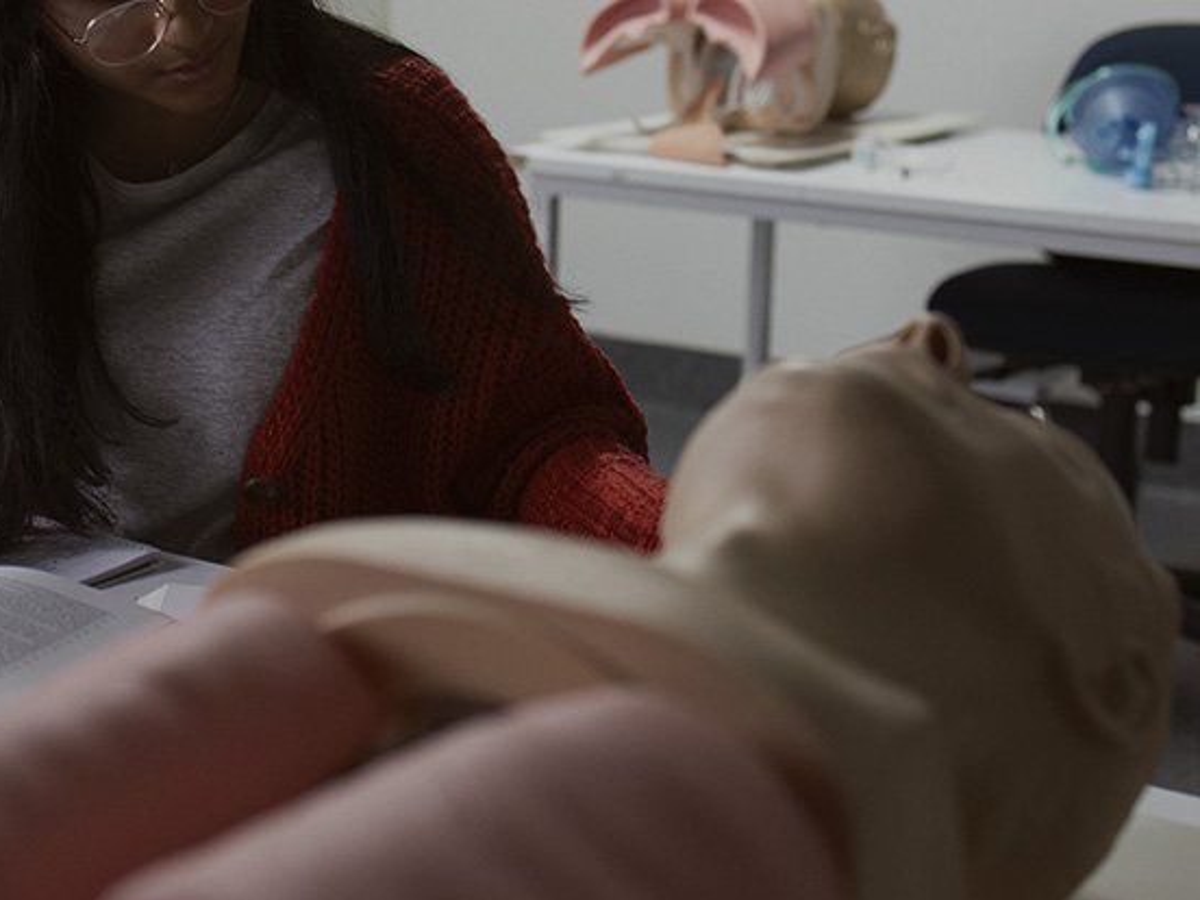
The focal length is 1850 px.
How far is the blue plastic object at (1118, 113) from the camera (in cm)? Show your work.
Edges: (1047, 118), (1180, 118)
Actual size ≈ 18.1 cm
Size in pixels = 1180 − 1047 = 133 px
Depth = focal length × actual size ÷ size in pixels = 1850 × 18.1 ÷ 133 = 251.8 cm
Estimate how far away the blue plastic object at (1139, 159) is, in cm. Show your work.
Edges: (1145, 120), (1139, 190)
Actual size ≈ 9.2 cm
Size in pixels = √((1145 − 1139)² + (190 − 120)²) = 70 px
Depth = focal length × actual size ÷ size in pixels = 1850 × 9.2 ÷ 70 = 243.1 cm
